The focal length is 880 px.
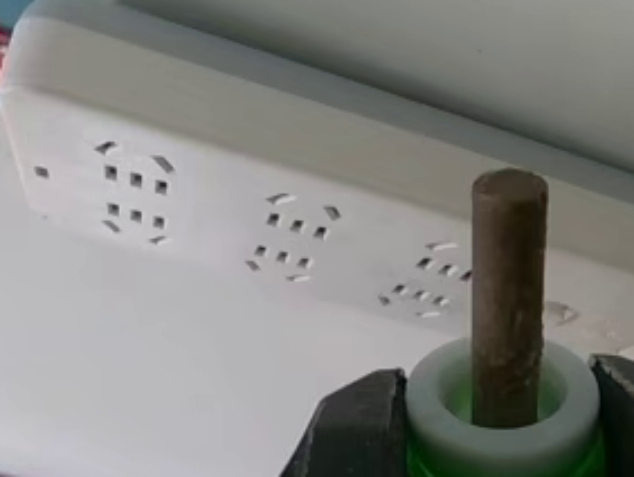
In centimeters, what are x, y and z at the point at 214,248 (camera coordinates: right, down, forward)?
(-2.7, 0.3, 24.2)

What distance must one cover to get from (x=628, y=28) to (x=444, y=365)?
4.19 inches

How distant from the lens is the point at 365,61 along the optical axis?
0.206m

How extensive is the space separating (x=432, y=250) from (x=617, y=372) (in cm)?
13.2

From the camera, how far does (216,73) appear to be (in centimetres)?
19.6

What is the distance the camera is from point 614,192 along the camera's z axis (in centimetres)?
20.6

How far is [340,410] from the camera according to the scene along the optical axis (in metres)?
0.086

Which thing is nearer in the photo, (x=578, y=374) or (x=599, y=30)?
(x=578, y=374)

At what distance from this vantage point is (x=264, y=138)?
0.197 metres

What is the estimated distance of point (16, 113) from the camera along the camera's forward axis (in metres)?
0.196

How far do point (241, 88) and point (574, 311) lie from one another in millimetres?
105

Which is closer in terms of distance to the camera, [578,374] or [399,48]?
[578,374]

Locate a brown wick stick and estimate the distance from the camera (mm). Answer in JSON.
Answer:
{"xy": [506, 291], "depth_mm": 84}

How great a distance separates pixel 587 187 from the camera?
0.205 metres

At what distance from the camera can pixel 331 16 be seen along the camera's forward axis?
7.71 inches

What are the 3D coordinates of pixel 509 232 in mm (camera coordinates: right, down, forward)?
(18, 0, 81)

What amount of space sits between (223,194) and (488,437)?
138mm
